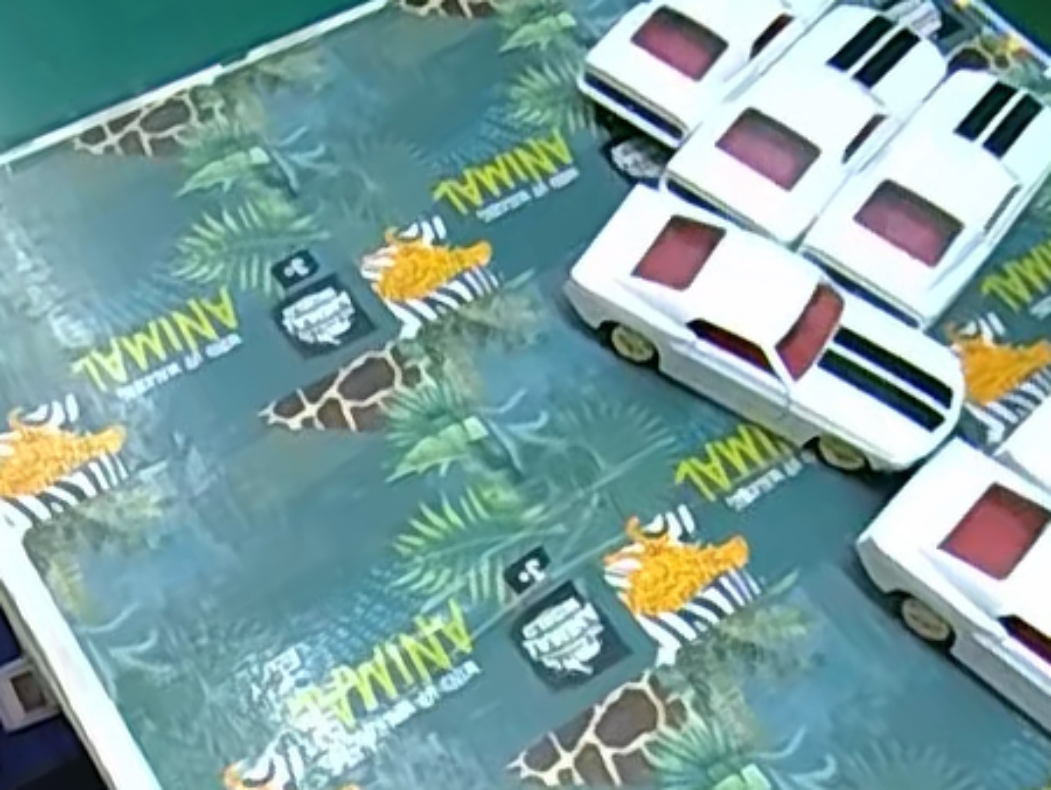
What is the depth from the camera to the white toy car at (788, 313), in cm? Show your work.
Edge pixels: (589, 244), (954, 431)
Real span across the view ≈ 13.6 cm
Apparent span = √((954 - 589)² + (431 - 244)²) = 410 px
Focal length ≈ 1330 px
Distance from the camera = focal length · real span / apparent span = 1330 · 13.6 / 410 = 44.1 cm
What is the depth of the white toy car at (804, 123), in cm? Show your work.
Edge pixels: (893, 17), (718, 212)
Real span across the view ≈ 9.7 cm
Apparent span = √((893 - 718)² + (212 - 17)²) = 262 px
Distance from the camera = focal length · real span / apparent span = 1330 · 9.7 / 262 = 49.2 cm
